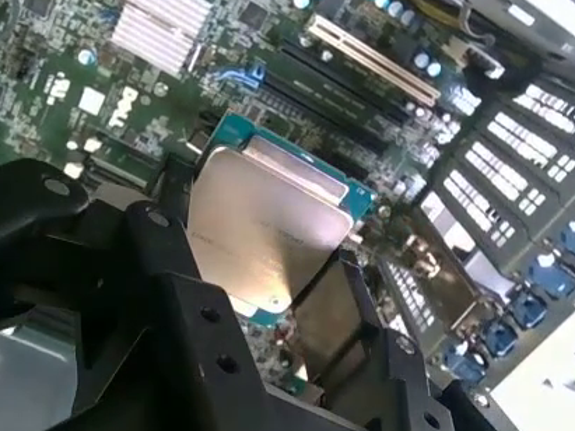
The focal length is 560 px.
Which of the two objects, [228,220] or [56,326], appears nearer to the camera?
[228,220]

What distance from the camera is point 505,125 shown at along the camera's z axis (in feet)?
1.08

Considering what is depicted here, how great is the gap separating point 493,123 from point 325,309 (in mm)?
239

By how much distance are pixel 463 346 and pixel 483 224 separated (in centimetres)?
6.6

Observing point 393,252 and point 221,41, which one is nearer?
point 221,41

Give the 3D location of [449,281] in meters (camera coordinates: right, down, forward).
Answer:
(0.088, 0.037, 0.309)

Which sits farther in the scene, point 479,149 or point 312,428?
point 479,149

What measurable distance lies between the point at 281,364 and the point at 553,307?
0.22m

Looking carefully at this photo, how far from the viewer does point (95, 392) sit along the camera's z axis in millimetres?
90

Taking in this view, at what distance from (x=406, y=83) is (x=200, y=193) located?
219 millimetres

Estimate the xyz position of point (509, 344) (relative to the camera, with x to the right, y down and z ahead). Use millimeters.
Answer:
(109, 64, 279)

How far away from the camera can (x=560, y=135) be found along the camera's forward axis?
0.29 m

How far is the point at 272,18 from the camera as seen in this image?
1.034ft

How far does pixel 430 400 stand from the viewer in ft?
0.33

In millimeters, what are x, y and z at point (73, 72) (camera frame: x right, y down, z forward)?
(-125, -83, 316)

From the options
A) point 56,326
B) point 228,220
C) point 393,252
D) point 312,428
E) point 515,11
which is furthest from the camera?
point 56,326

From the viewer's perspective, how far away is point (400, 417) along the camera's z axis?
3.53 inches

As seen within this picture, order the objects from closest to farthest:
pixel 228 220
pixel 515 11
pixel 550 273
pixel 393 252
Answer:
pixel 228 220, pixel 515 11, pixel 550 273, pixel 393 252

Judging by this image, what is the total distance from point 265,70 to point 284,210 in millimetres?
202

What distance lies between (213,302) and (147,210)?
0.107ft

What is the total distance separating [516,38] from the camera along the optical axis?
0.28 meters

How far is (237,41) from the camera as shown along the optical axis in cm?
31.8

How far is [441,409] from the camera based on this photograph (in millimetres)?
98
